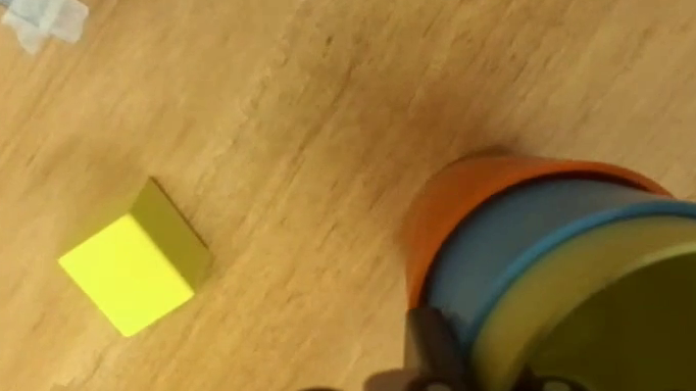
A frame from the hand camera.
Could you check which is nearer to the camera, the blue cup @ (527, 212) or the orange cup @ (449, 206)?
=> The blue cup.
What depth does the camera see the small yellow cube @ (127, 275) at?
=> 23.2 cm.
Give me the width of the small yellow cube @ (127, 275), please.
=> 4.1 cm.
